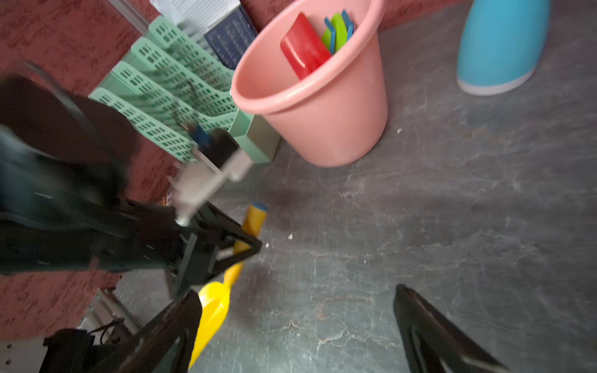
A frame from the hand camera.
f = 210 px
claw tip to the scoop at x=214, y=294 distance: 223 millimetres.
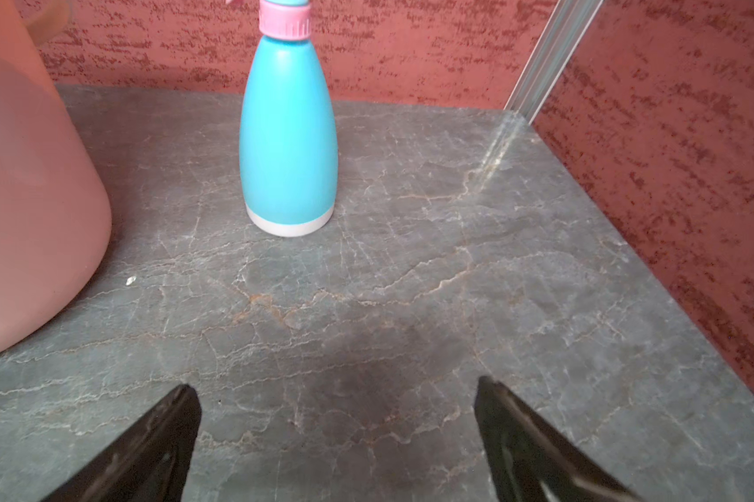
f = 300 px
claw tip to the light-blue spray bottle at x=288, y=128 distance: 157 millimetres.
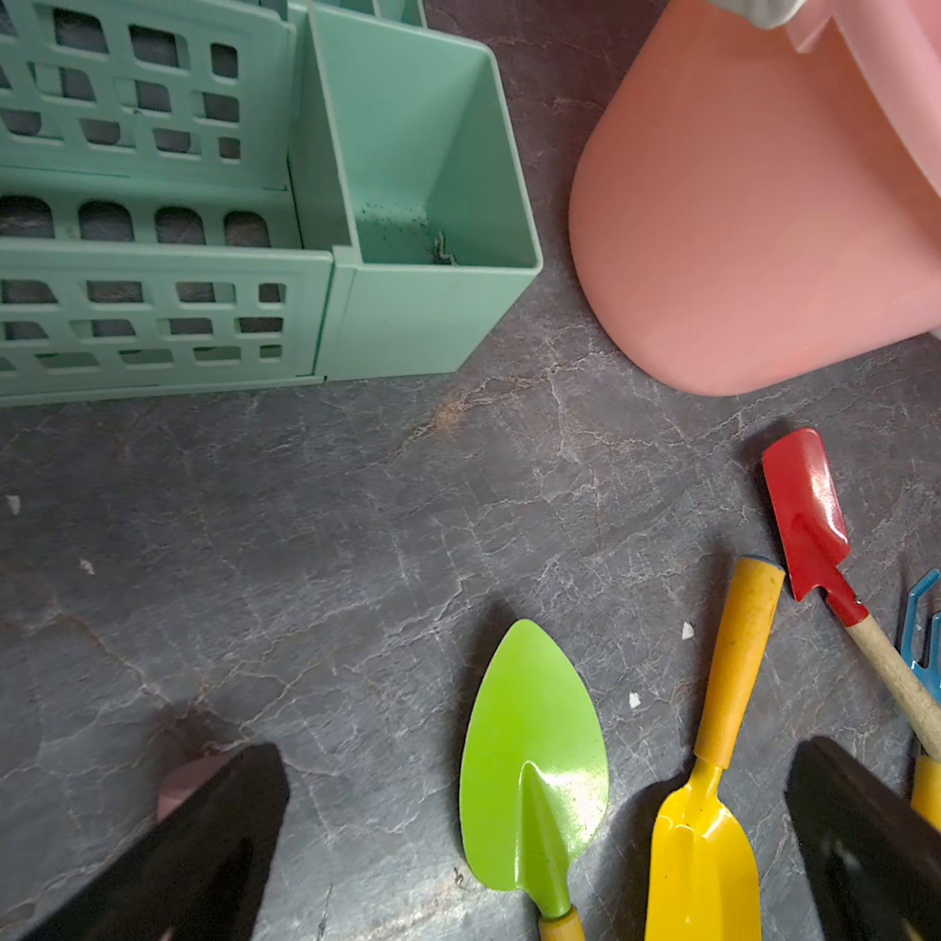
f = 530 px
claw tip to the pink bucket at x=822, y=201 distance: 179 millimetres.
